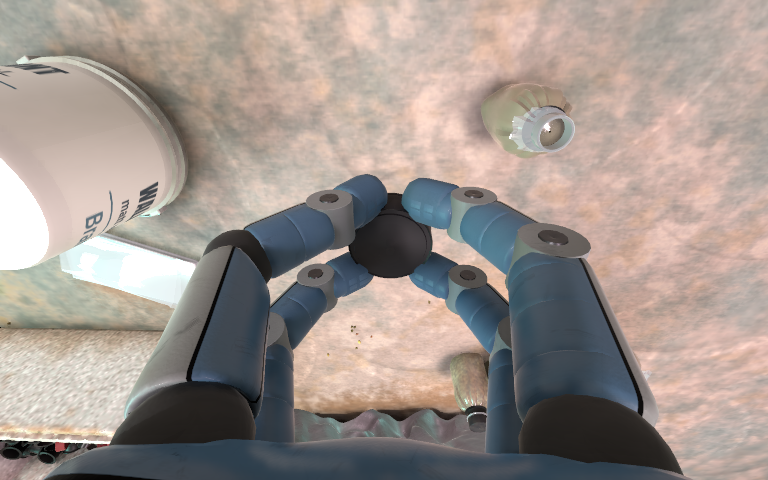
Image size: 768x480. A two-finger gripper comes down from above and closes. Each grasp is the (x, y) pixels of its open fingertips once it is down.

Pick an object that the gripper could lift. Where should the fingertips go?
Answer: [[515, 166], [566, 81]]

